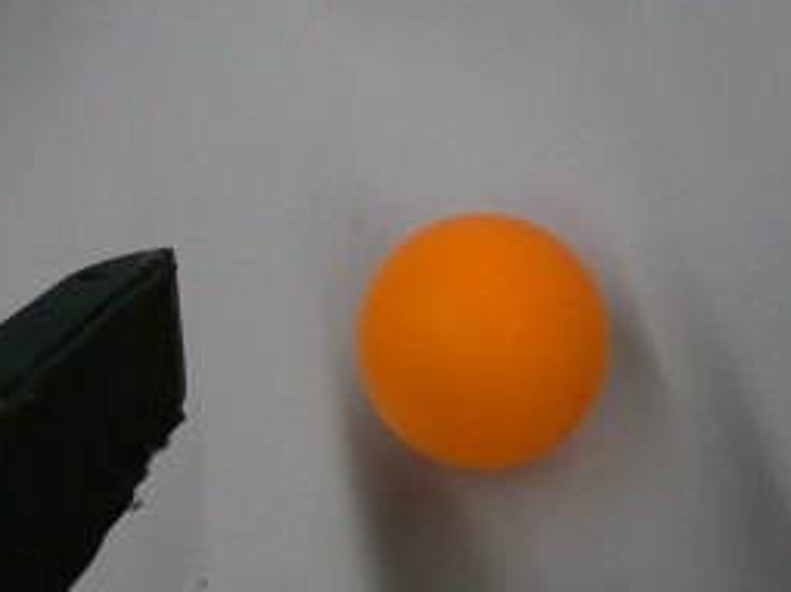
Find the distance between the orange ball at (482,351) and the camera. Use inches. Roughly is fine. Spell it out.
Four inches
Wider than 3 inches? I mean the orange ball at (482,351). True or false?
False
